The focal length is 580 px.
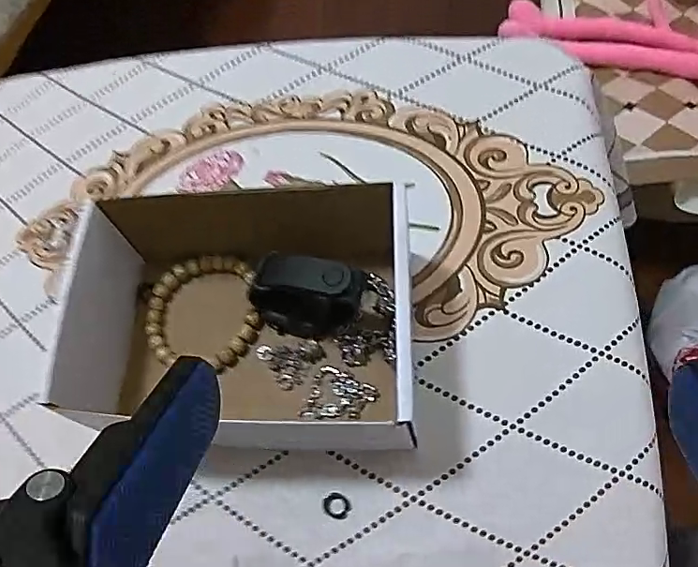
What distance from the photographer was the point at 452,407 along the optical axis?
29.1 cm

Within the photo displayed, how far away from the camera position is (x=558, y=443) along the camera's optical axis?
0.272m

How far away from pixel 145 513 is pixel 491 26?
3.728ft

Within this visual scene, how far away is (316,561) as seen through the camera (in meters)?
0.267

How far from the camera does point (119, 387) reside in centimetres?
31.8

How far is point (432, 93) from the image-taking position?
0.387 metres

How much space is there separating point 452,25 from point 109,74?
2.629 feet

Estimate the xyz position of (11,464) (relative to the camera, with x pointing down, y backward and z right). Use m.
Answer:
(0.120, -0.310, -0.217)

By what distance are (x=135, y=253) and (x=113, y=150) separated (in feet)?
0.381

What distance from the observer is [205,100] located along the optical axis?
1.369ft

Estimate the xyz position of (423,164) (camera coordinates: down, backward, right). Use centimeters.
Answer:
(-7.6, -36.1, 4.7)

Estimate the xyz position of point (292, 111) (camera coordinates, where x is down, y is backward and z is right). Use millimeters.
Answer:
(-120, -397, -42)

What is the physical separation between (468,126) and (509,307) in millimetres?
133

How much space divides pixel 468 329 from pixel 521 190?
9.7 cm

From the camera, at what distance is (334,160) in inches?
14.68

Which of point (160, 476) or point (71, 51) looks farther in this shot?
point (71, 51)

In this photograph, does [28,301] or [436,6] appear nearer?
[28,301]

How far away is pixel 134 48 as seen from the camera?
1.155 m

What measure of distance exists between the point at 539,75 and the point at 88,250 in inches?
12.67

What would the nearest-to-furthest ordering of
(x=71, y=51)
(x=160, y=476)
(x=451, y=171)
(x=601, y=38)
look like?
(x=160, y=476) < (x=451, y=171) < (x=601, y=38) < (x=71, y=51)

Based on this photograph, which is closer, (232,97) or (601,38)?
(232,97)

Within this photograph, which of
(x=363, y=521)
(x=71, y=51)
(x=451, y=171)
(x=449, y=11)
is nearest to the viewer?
(x=363, y=521)

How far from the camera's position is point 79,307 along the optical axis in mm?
284
